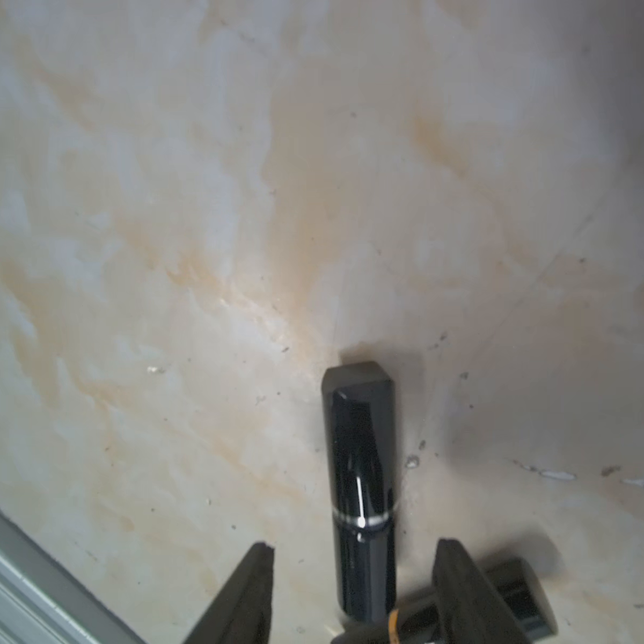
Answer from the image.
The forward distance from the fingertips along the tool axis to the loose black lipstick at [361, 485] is 0.3 in.
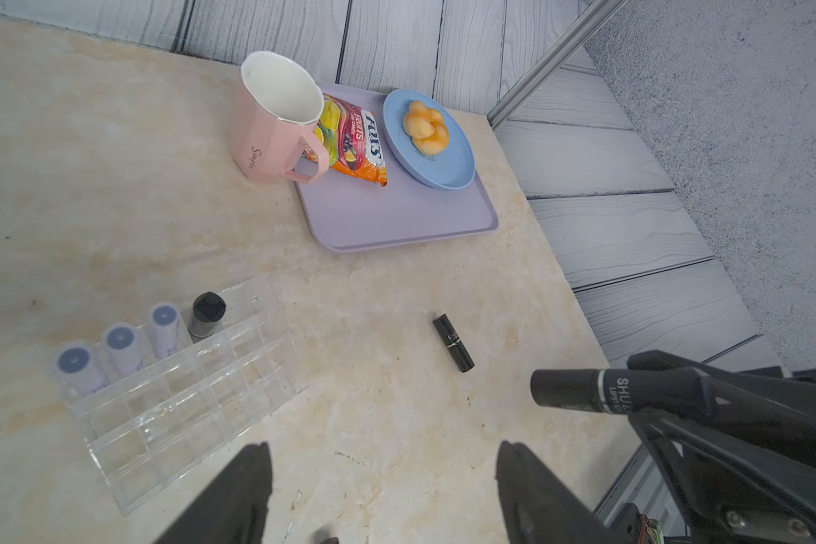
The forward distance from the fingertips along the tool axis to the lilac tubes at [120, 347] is 3.5 in.
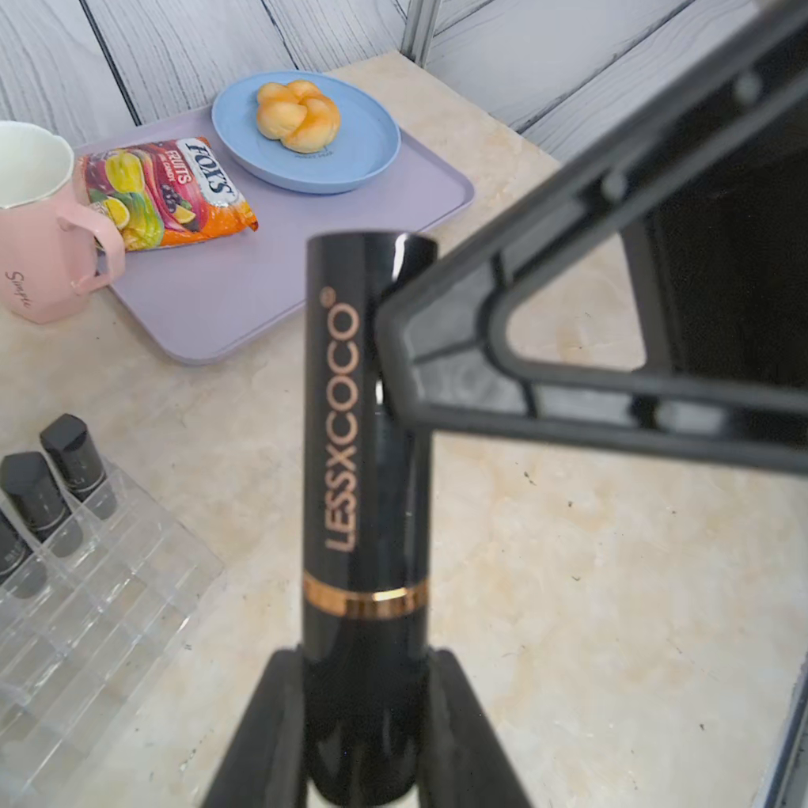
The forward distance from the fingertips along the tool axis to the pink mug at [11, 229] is 10.1 in.
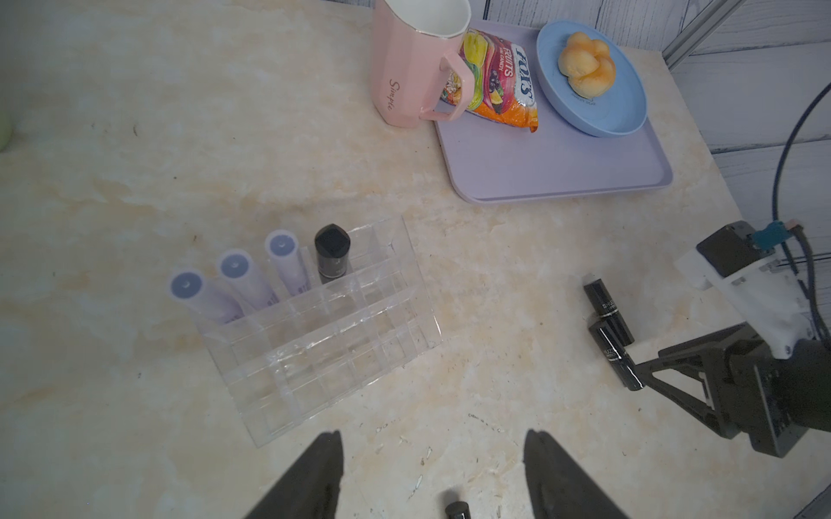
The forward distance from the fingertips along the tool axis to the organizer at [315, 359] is 4.7 in.
